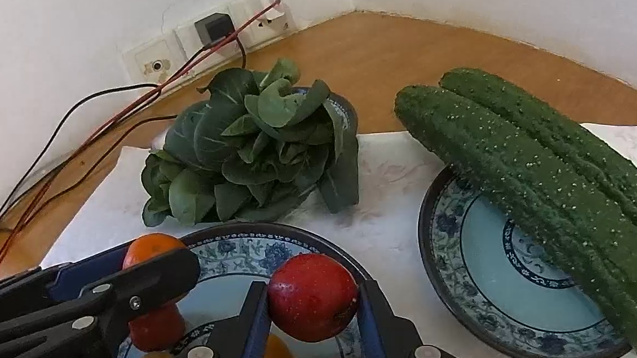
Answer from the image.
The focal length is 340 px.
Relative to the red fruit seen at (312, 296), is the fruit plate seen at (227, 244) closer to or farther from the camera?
farther

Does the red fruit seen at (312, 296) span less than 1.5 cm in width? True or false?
false

